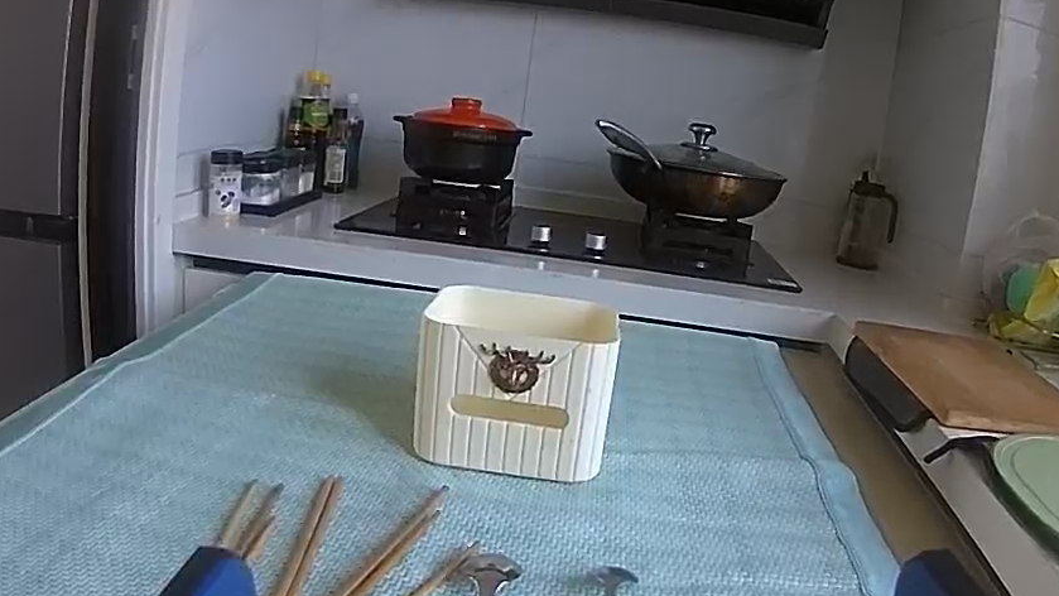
1. in the photo, does the black hob near 467,215 have to go down or up to get to the cream utensil holder near 516,374?
down
2. Does the cream utensil holder near 516,374 have a width larger than 10 in?
No.
3. Answer down or up: on screen, which way is the metal spoon near 489,567 from the cream utensil holder near 516,374?
down
4. Does sliding the black hob near 467,215 across to the cream utensil holder near 516,374 bring it closer to the camera or take it farther from the camera?
closer
5. Quick one: is the metal spoon near 489,567 farther from the lens than the black hob near 467,215, or closer?
closer
